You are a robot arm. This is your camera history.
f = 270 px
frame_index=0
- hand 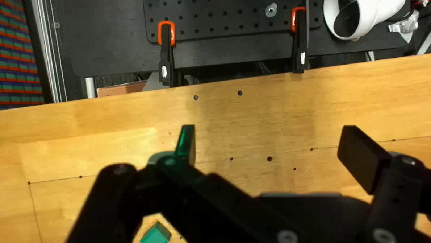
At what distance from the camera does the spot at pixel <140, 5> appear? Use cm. about 53.7 cm
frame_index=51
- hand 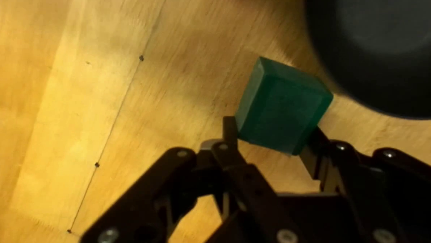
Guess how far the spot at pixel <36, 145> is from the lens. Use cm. about 32.9 cm
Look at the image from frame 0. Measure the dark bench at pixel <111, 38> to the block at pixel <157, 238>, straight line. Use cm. about 40.7 cm
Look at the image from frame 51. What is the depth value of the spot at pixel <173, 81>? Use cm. about 28.4 cm
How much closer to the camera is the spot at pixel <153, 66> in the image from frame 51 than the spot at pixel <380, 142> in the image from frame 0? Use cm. 21.4 cm
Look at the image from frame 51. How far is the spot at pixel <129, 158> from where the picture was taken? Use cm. about 31.6 cm
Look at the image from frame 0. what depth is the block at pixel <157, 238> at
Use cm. about 51.4 cm
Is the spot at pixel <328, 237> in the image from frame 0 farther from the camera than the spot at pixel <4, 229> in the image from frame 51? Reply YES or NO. NO
